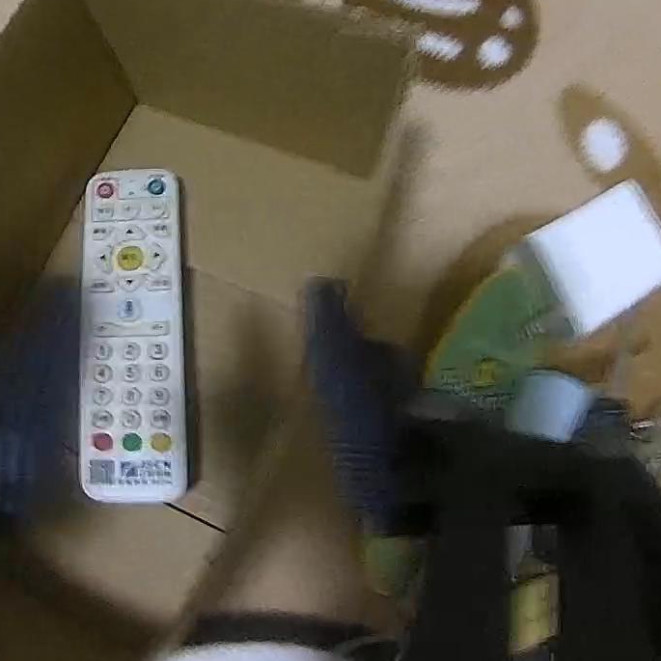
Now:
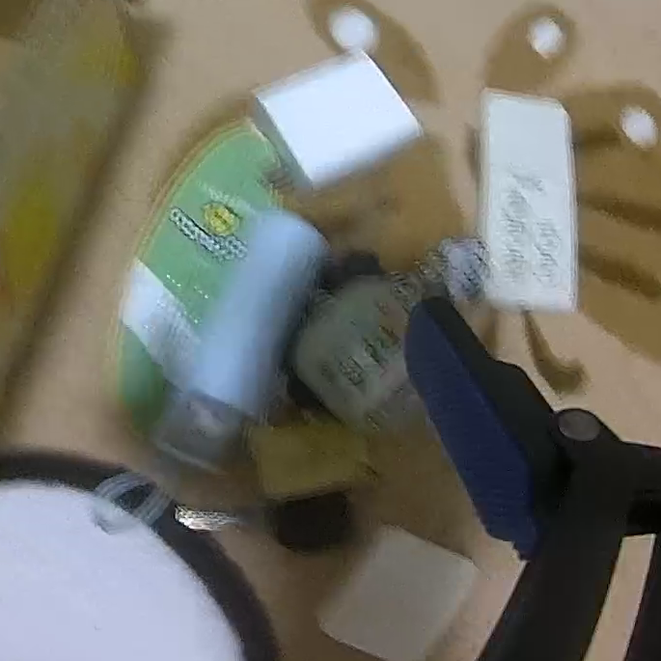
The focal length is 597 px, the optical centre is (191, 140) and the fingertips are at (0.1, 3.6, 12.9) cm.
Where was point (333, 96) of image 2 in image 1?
[604, 235]
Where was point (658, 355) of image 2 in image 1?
out of view
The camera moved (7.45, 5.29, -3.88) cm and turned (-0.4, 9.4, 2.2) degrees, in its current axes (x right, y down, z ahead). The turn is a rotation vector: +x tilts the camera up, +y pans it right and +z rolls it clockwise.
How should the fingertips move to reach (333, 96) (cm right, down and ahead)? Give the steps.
Match in image 1: (604, 235)
Lens distortion: too large to triangulate
Depth ≈ 26.8 cm
Right of the camera = (x - centre x) × depth / focal length = (333 - 191) × 26.8 / 597 = 6.4 cm
Down from the camera = (y - centre y) × depth / focal length = (96 - 140) × 26.8 / 597 = -2.0 cm
Offset = (right, down, depth) - fingertips = (6.4, -2.0, 26.8) - (0.1, 3.6, 12.9) = (6.3, -5.6, 13.9) cm
Between the fingers? no
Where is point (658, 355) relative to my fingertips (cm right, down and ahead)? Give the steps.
Match in image 1: out of view, so can't triangulate
Depth ≈ 20.2 cm
Right of the camera ≈ 22.0 cm
Down from the camera ≈ 10.1 cm
Offset = (right, down, depth) - fingertips = (22.0, 10.1, 20.2) - (0.1, 3.6, 12.9) = (21.9, 6.5, 7.3) cm
Between the fingers? no
